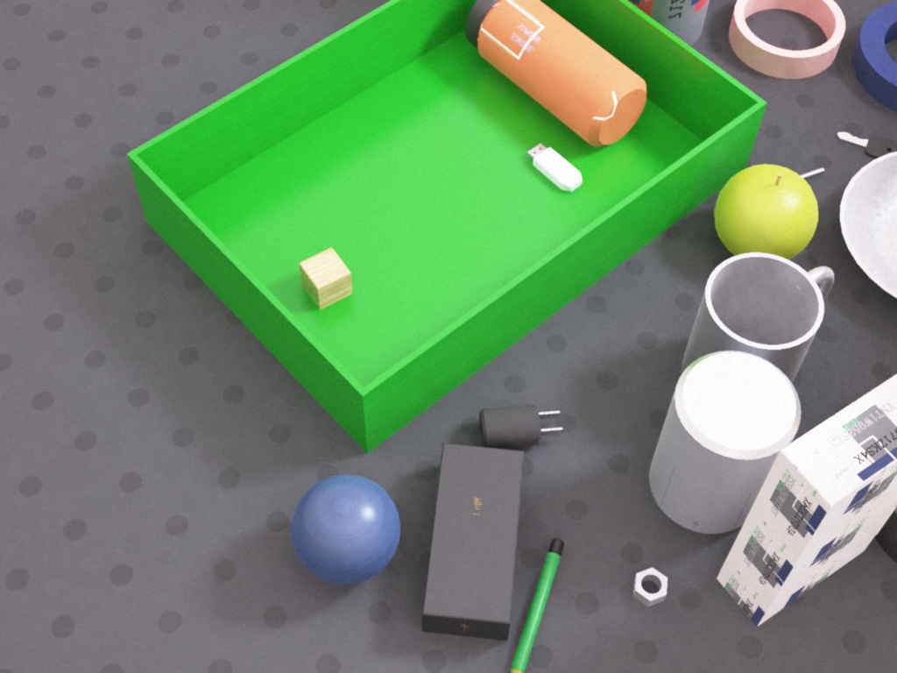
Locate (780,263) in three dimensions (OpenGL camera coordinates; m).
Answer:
(0.216, 0.048, -0.826)

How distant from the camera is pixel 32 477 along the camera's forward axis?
830mm

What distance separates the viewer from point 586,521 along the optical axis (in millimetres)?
819

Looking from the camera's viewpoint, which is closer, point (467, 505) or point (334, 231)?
point (467, 505)

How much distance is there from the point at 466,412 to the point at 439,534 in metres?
0.110

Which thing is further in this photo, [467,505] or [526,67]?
[526,67]

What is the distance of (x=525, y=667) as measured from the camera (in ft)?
2.492

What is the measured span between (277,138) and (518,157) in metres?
0.188

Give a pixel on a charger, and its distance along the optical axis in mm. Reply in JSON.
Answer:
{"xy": [514, 426], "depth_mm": 831}

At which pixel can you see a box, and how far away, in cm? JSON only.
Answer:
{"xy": [817, 506], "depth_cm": 65.1}

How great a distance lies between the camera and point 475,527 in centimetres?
78.2

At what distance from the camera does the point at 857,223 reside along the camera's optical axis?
94.0 centimetres

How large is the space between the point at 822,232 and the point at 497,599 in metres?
0.398

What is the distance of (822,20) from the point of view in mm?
1071

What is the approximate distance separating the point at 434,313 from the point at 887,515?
1.090 feet

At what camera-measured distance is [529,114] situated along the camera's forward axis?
101.1 centimetres

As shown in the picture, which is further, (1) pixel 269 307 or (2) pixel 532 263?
(2) pixel 532 263

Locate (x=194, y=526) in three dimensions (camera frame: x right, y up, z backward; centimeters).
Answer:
(-16.3, -12.2, -81.2)

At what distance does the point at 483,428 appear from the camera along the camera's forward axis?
2.726 feet
